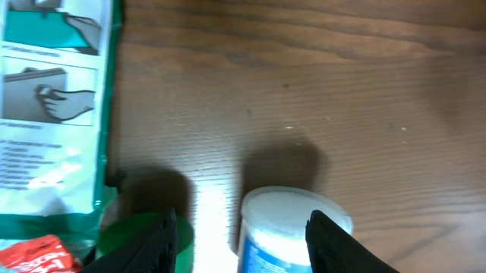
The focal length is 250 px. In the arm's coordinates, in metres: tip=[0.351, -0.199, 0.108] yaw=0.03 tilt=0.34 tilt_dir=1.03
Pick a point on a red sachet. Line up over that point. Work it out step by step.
Red sachet: pixel (41, 255)
Where the gripper would land: (218, 153)
Error right in the picture ≈ -0.117 m
Error up in the picture ≈ -0.054 m
Picture right, in the arm's axes = (cos(yaw), sin(yaw)) = (cos(0.03), sin(0.03)) = (1.000, 0.030)
Picture up, in the arm's axes = (-sin(yaw), cos(yaw)) = (-0.030, 1.000)
Move = error right · picture right + error up · picture up = -0.117 · (1.000, 0.030) + (-0.054) · (-0.030, 1.000) = (-0.115, -0.058) m
Target = tip + move = (0.351, -0.199) + (-0.115, -0.058) = (0.236, -0.257) m
Distance to move = √((-0.115)² + (-0.058)²) = 0.129 m
Already lined up (within 0.02 m)? 0.129 ≥ 0.02, so no
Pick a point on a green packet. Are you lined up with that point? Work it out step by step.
Green packet: pixel (59, 33)
Where the gripper would land: (218, 153)
Error right in the picture ≈ -0.101 m
Error up in the picture ≈ 0.086 m
Picture right, in the arm's axes = (cos(yaw), sin(yaw)) = (cos(0.03), sin(0.03)) = (1.000, 0.030)
Picture up, in the arm's axes = (-sin(yaw), cos(yaw)) = (-0.030, 1.000)
Move = error right · picture right + error up · picture up = -0.101 · (1.000, 0.030) + 0.086 · (-0.030, 1.000) = (-0.104, 0.083) m
Target = tip + move = (0.351, -0.199) + (-0.104, 0.083) = (0.247, -0.116) m
Distance to move = √((-0.104)² + 0.083²) = 0.133 m
Lined up (within 0.02 m)? 0.133 ≥ 0.02, so no
